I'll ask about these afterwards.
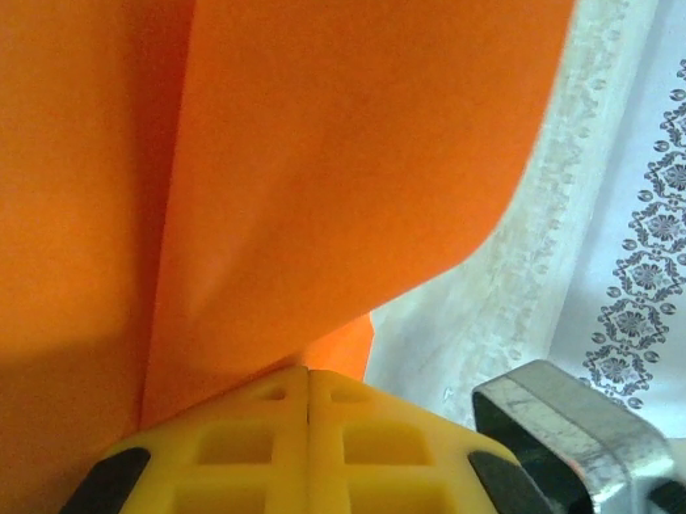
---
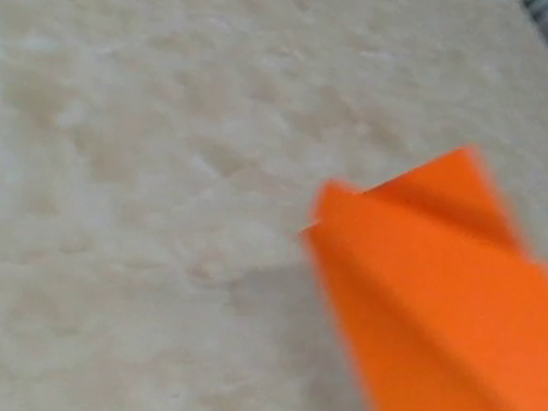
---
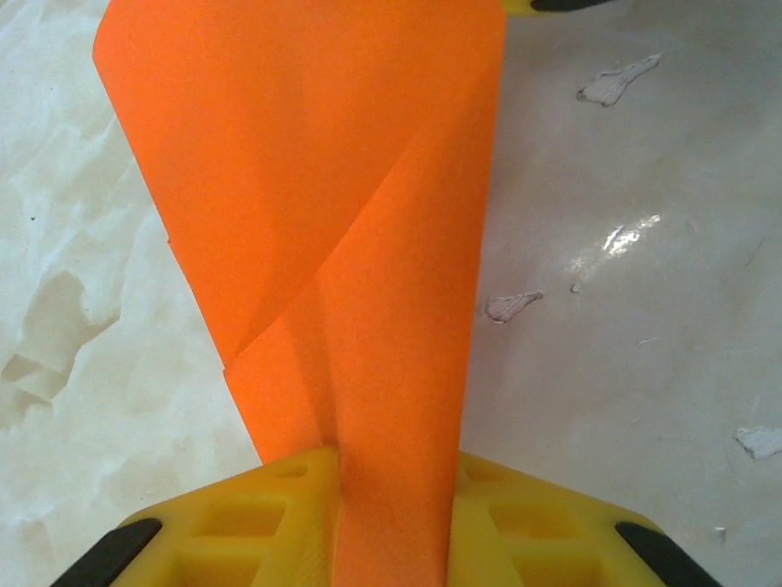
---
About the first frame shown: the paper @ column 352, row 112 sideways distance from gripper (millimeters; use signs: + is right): 5
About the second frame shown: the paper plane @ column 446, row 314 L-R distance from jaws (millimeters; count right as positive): 96
